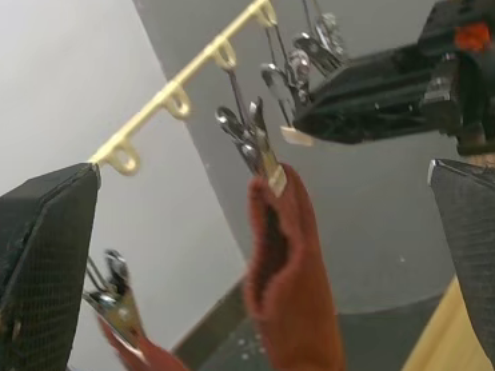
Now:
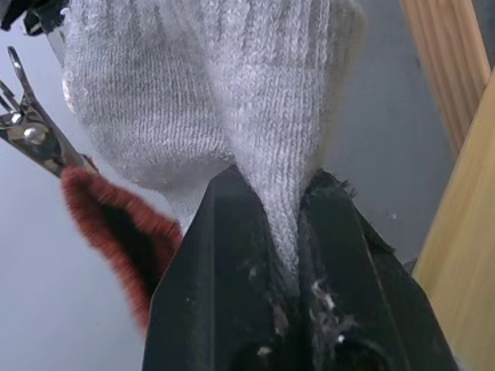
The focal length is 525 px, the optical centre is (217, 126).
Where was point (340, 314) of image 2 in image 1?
on the gripper
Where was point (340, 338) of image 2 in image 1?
on the gripper
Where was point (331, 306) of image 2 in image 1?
on the gripper
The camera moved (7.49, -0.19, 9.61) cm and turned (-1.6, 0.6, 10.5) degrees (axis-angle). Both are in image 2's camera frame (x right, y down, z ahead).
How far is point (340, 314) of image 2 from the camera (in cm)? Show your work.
In image 1: it moves with the camera, so can't triangulate
Depth by eye ≈ 5.9 cm
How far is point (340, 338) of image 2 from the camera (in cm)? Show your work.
In image 1: it moves with the camera, so can't triangulate
Depth by eye ≈ 5.8 cm
